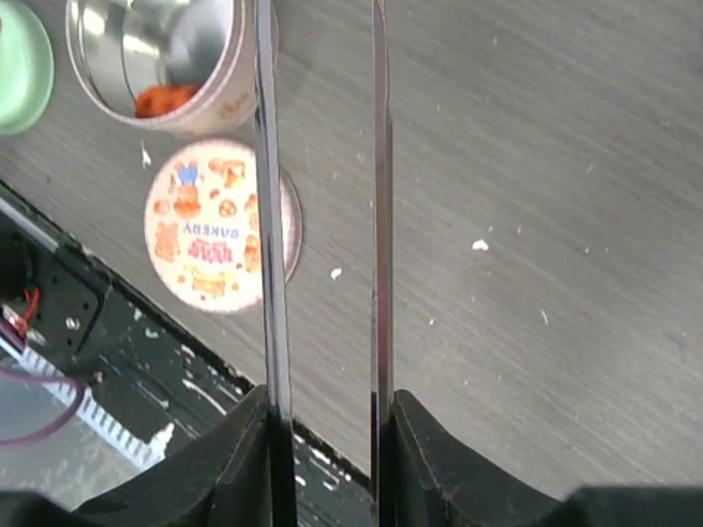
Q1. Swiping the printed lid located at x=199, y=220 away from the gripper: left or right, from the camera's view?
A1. Left.

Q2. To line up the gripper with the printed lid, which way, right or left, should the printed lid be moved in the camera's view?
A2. Right.

